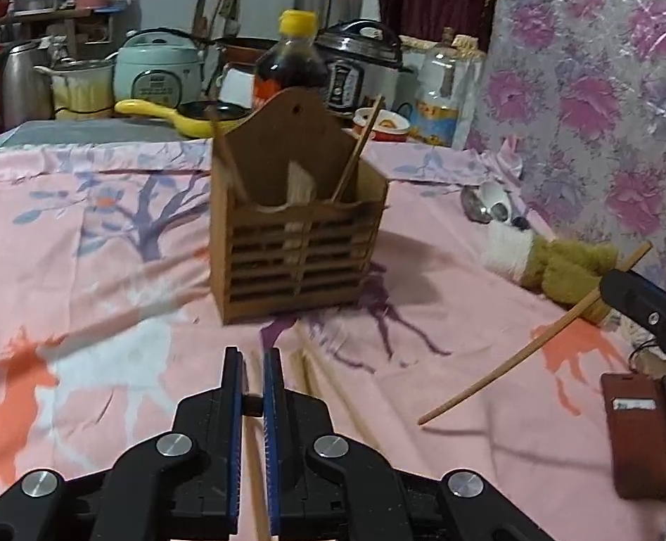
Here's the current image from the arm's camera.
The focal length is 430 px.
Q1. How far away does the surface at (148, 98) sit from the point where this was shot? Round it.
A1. 86 centimetres.

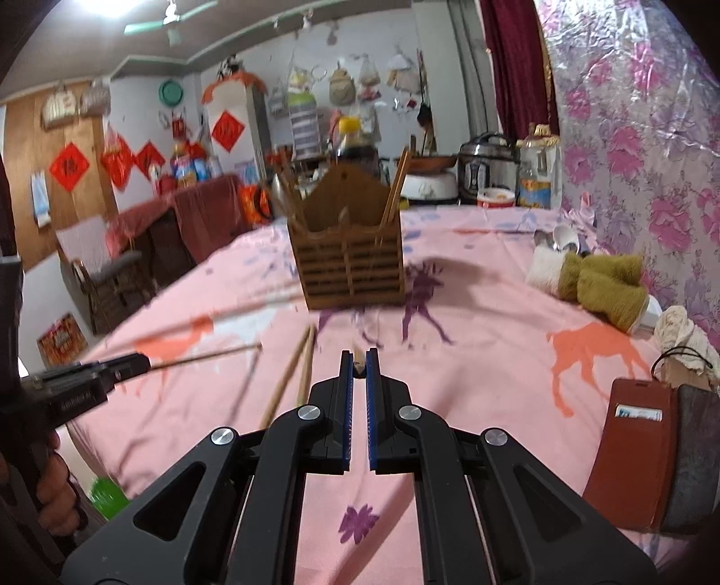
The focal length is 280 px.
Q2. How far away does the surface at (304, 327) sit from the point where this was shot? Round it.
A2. 37 centimetres.

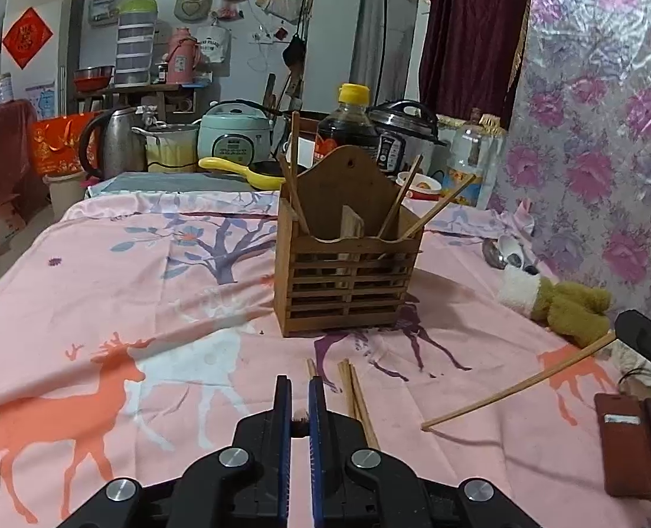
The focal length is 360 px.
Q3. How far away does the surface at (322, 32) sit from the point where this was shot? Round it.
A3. 206 centimetres.

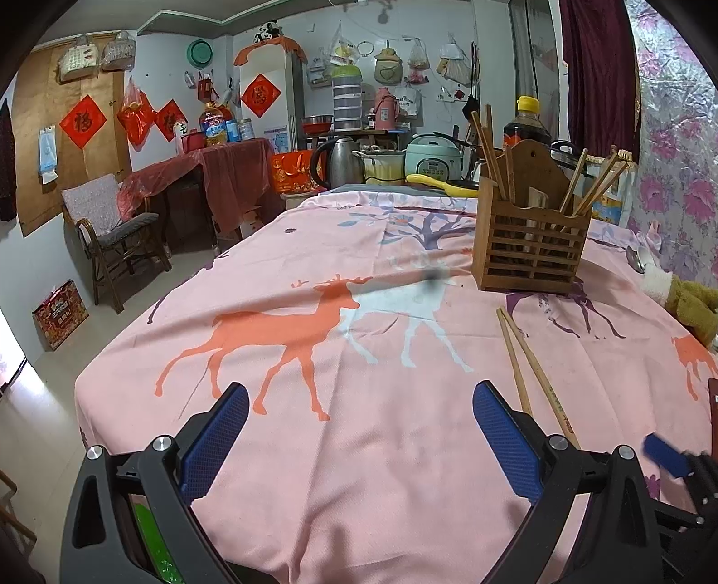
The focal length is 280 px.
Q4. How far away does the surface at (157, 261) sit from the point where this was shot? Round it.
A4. 185 centimetres.

